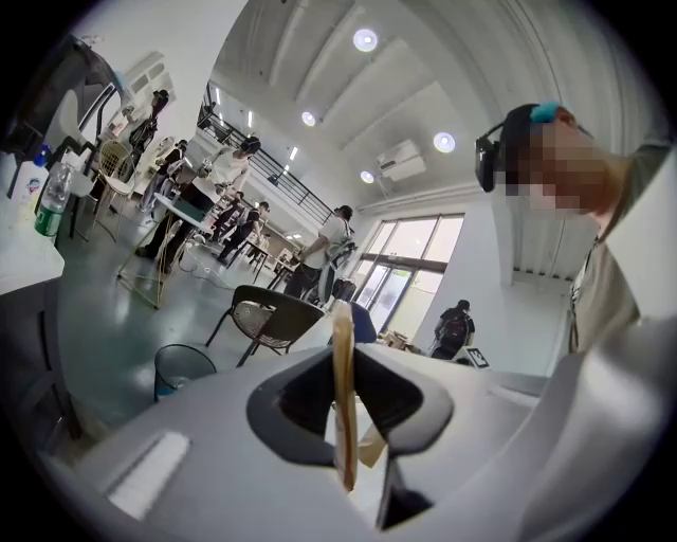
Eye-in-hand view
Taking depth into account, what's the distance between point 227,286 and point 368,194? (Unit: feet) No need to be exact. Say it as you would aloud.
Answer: twenty feet
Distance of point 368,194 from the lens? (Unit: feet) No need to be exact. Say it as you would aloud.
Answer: twenty-one feet
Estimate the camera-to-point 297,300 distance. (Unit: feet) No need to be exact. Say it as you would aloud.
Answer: two feet
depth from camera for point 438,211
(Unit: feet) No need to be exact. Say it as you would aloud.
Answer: fourteen feet
